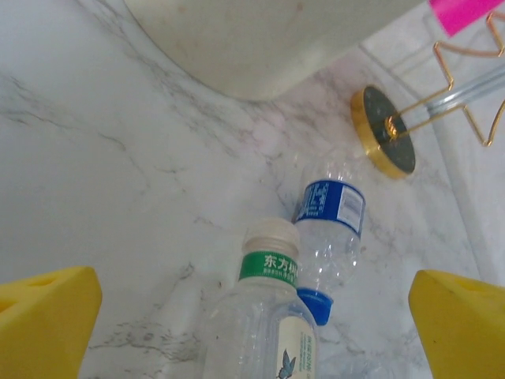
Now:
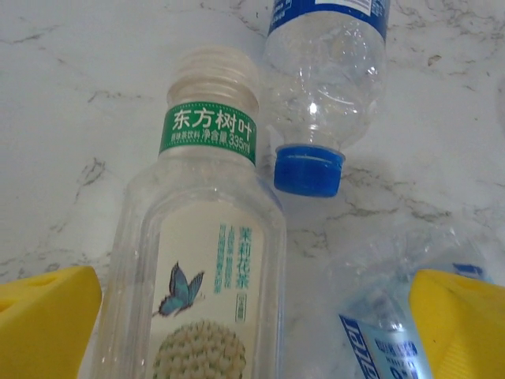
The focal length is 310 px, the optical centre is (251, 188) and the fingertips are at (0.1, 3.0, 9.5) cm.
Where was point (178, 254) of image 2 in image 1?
[286, 344]
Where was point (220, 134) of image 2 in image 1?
[290, 276]
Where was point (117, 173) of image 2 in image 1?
[200, 275]
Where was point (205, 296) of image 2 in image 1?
[296, 372]
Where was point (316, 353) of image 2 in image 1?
out of view
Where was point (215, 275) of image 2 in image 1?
[299, 361]
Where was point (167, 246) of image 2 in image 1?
[282, 338]
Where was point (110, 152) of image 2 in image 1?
[198, 260]
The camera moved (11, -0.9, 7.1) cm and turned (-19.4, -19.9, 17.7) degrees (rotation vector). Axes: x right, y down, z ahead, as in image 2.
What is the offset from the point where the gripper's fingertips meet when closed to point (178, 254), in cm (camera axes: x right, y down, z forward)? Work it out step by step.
Match in image 1: (286, 344)
Lens distortion: small
Corrected for the turn = (286, 344) rotated by (19.4, 19.9, -17.7) degrees = (427, 205)
Disparity in x = 427 − 178 = 249 px
Pixels from centre = 427 − 251 = 176 px
Depth = (focal length × move right − pixels from centre × move ahead) ÷ disparity = (310 × 11 − 176 × 7.1) ÷ 249 = (3410 − 1249.6) ÷ 249 = 2160.4 ÷ 249 = 8.7 cm
Right of the camera = (x − centre x) × depth ÷ focal length = (178 − 251) × 8.7 ÷ 310 = -2.0 cm
Down from the camera = (y − centre y) × depth ÷ focal length = (254 − 188) × 8.7 ÷ 310 = 1.9 cm
From the fingertips = (right, down, depth) − fingertips = (-2.0, 1.9, 8.7) − (0.1, 3.0, 9.5) = (-2.1, -1.1, -0.8) cm
Is that point where the fingertips would close? maybe
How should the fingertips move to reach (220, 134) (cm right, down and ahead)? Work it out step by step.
Match in image 1: (290, 276)
Lens distortion: small
Corrected for the turn = (290, 276) rotated by (19.4, 19.9, -17.7) degrees = (417, 138)
Disparity in x = 417 − 220 = 197 px
Pixels from centre = 417 − 251 = 166 px
Depth = (focal length × move right − pixels from centre × move ahead) ÷ disparity = (310 × 11 − 166 × 7.1) ÷ 197 = (3410 − 1178.6) ÷ 197 = 2231.4 ÷ 197 = 11.3 cm
Right of the camera = (x − centre x) × depth ÷ focal length = (220 − 251) × 11.3 ÷ 310 = -1.1 cm
Down from the camera = (y − centre y) × depth ÷ focal length = (134 − 188) × 11.3 ÷ 310 = -2.0 cm
From the fingertips = (right, down, depth) − fingertips = (-1.1, -2.0, 11.3) − (0.1, 3.0, 9.5) = (-1.2, -5.0, 1.8) cm
Is that point where the fingertips would close? no
